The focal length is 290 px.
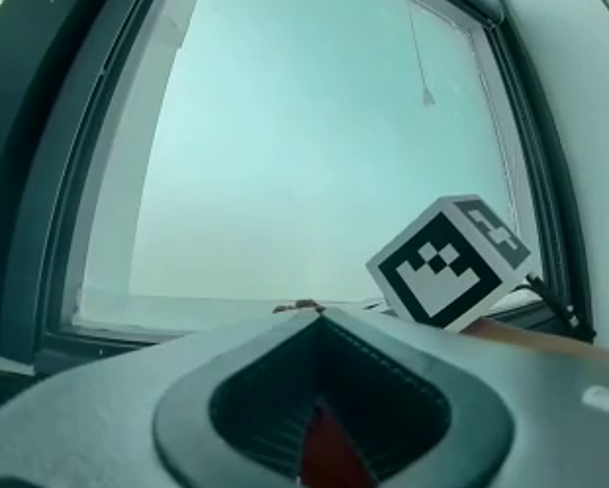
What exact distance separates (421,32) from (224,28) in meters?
0.478

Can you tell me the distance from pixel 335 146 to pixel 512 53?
2.093 ft

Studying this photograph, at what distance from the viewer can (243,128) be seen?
0.356 m

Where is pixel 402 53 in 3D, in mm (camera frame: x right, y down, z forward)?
(204, -381, 503)

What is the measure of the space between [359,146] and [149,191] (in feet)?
0.988

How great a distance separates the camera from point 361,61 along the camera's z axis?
452 mm

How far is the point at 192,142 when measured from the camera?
32.9cm

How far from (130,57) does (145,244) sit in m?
0.210

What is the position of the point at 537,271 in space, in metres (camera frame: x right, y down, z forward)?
(0.501, 0.084, 0.558)

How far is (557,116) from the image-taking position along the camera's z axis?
54.2cm

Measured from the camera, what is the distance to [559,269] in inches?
20.78

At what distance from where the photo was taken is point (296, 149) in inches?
15.12

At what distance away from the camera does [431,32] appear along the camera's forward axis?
0.562 metres

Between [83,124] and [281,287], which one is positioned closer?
[83,124]

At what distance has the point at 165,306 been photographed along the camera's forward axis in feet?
1.002

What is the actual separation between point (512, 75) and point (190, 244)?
2.651 feet

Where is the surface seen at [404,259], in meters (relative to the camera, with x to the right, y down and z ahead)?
(0.056, 0.010, 0.166)

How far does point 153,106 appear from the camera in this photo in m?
0.310

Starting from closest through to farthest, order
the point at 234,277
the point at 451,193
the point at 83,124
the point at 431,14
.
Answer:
the point at 83,124 < the point at 234,277 < the point at 451,193 < the point at 431,14

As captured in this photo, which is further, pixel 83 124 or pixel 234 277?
pixel 234 277

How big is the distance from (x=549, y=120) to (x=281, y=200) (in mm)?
674

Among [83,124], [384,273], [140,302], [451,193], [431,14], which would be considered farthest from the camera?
[431,14]
